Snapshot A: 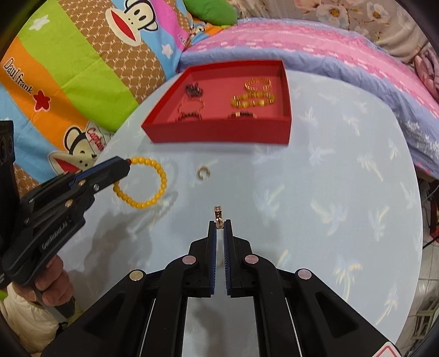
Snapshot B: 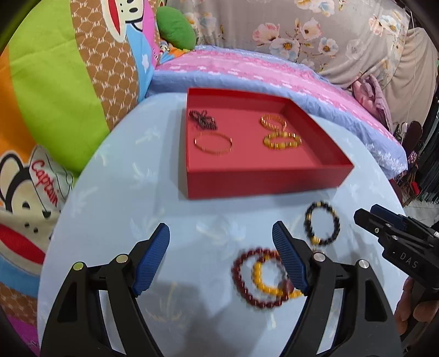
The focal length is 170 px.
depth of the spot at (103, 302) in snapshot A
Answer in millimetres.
44
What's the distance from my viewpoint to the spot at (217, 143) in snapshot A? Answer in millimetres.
264
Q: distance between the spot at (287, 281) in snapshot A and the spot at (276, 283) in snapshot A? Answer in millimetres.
13
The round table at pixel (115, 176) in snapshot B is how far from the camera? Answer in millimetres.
198
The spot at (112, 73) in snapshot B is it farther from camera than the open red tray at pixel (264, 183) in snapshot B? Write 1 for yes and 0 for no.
1
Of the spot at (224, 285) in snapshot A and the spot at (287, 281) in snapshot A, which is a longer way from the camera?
spot at (224, 285) in snapshot A
